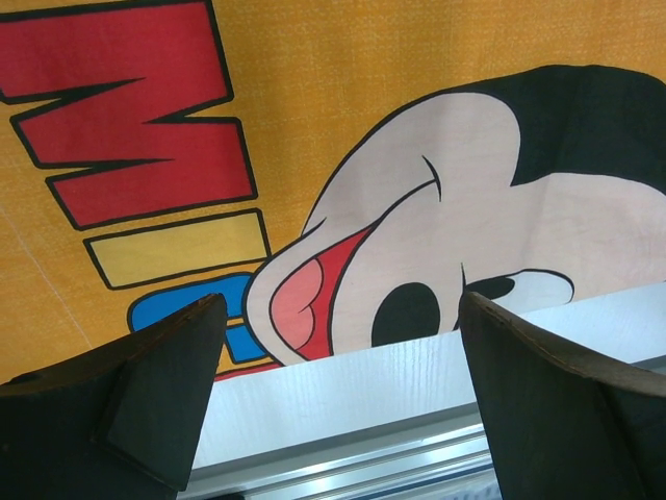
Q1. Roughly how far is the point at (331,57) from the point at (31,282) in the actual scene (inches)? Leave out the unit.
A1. 6.1

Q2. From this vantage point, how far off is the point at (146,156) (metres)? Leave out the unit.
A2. 0.155

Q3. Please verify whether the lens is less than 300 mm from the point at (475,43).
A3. Yes

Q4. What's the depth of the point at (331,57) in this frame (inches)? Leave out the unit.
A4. 5.9

